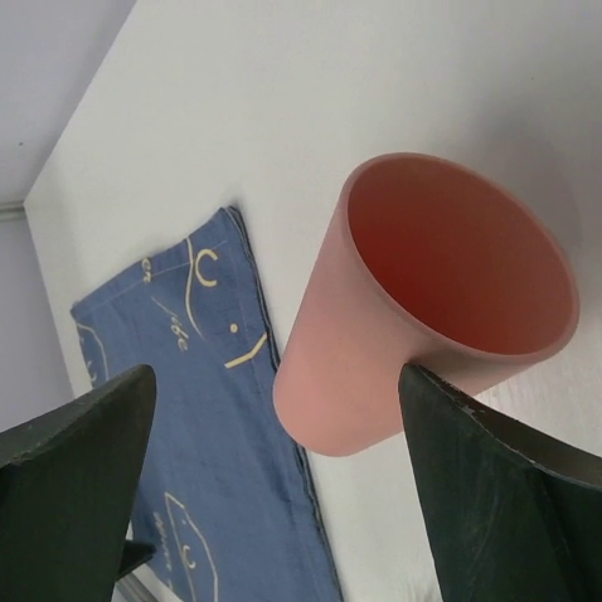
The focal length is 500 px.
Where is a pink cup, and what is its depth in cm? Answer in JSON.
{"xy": [437, 273], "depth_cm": 19.1}
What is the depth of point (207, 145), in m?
0.35
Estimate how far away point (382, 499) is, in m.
0.28
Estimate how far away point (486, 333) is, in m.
0.18
